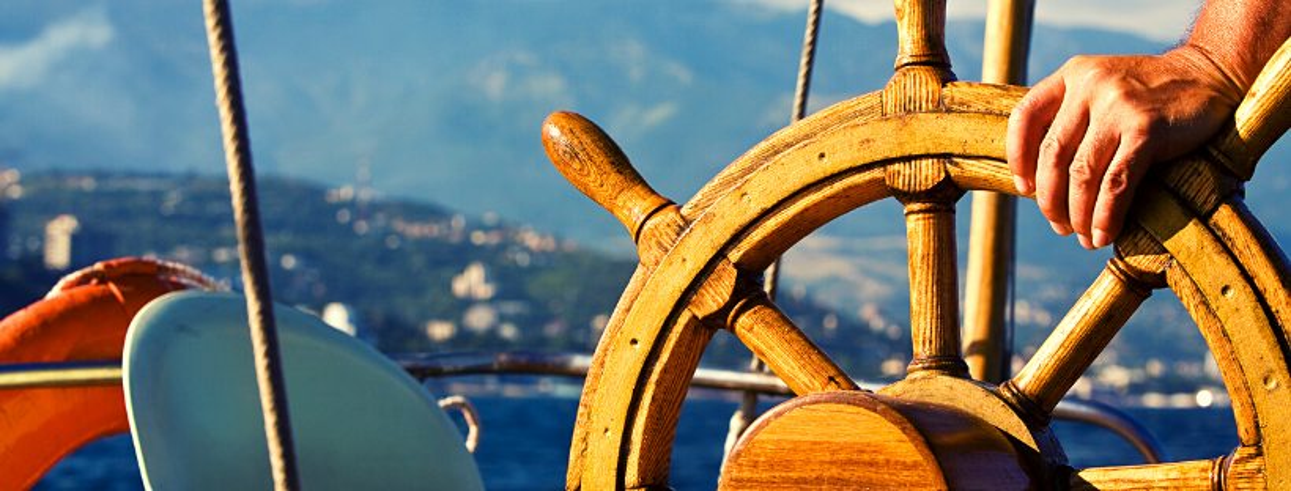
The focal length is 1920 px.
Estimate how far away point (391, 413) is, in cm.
186.6
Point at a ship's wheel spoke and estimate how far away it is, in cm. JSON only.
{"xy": [1090, 324], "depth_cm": 134.3}
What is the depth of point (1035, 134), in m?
1.247
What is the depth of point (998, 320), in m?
2.061
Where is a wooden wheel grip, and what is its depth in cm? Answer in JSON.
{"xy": [600, 169], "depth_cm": 151.6}
